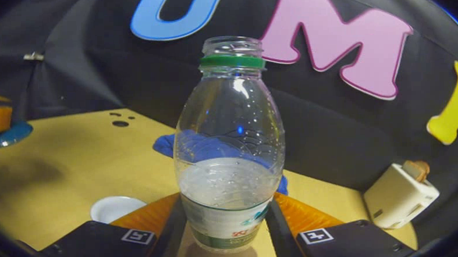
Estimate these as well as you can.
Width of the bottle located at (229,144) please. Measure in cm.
The bottle located at (229,144): about 6.1 cm.
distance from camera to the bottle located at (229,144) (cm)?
Maybe 9.2 cm.
